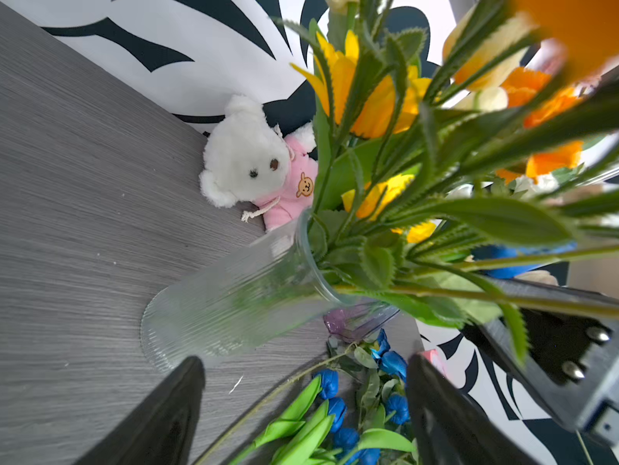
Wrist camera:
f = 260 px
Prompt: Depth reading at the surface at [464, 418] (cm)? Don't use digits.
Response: seven centimetres

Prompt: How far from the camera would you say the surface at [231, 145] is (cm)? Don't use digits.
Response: thirty-four centimetres

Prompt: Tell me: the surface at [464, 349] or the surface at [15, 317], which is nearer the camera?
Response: the surface at [15, 317]

